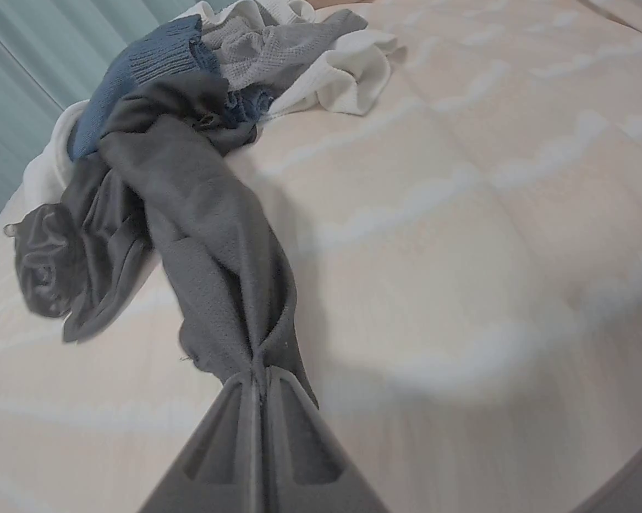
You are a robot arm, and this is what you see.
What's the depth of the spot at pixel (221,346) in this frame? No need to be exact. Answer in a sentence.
Along the camera's viewing axis, the spot at pixel (221,346) is 4 in out.

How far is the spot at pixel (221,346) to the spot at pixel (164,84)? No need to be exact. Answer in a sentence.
The vector from the spot at pixel (221,346) to the spot at pixel (164,84) has a length of 8 in.

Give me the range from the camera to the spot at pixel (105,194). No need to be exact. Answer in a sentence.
The picture puts the spot at pixel (105,194) at a depth of 8 in.

